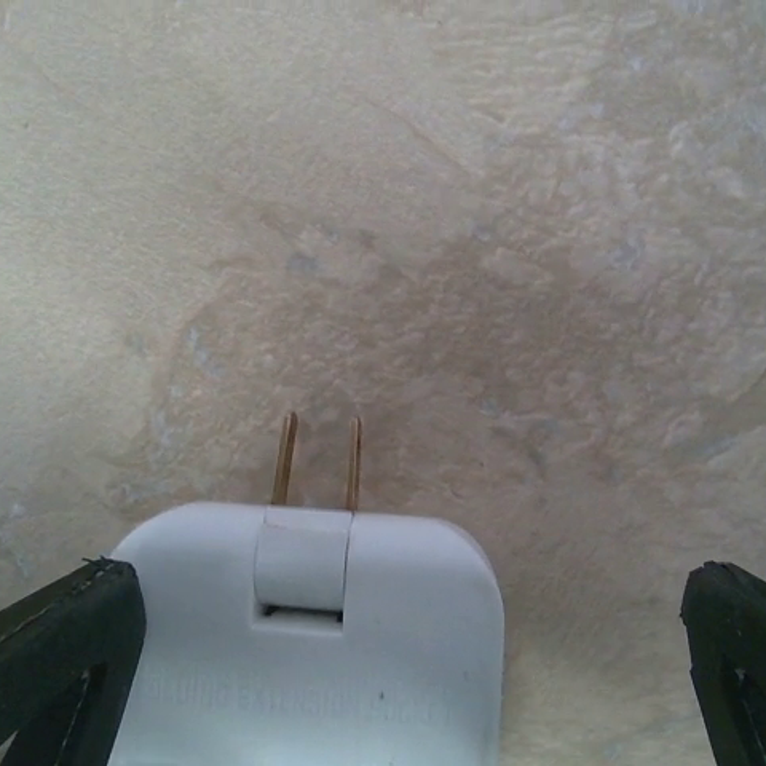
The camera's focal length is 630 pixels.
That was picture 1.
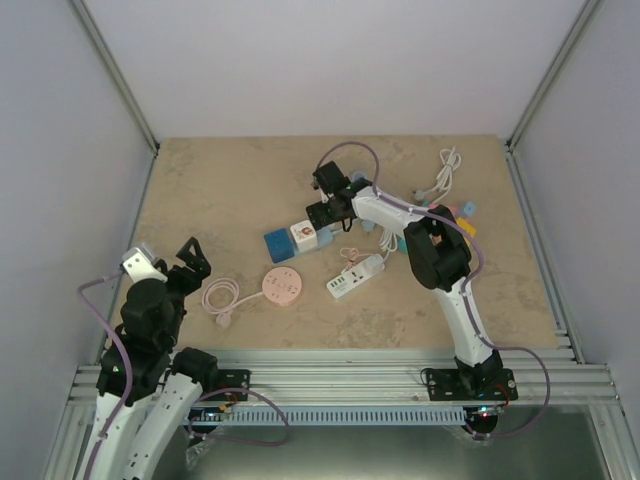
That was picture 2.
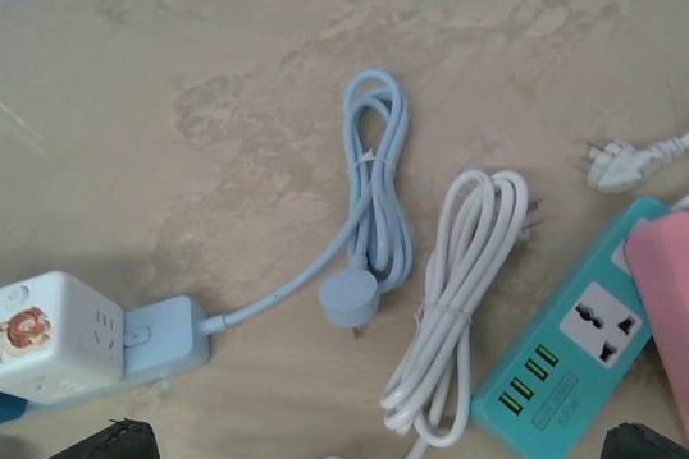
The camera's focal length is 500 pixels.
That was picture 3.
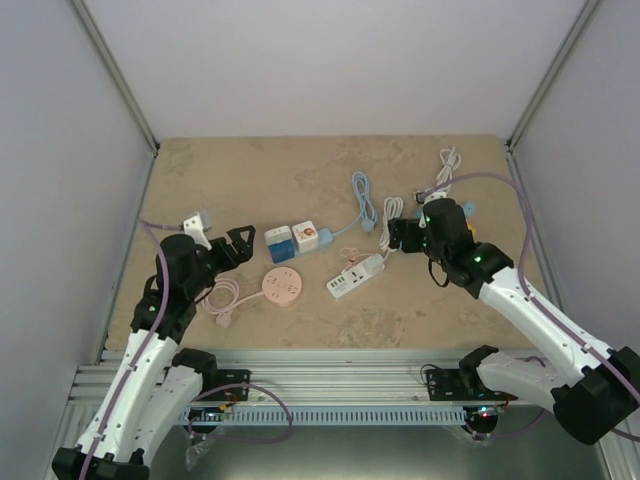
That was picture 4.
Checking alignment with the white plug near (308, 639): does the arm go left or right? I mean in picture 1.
Left
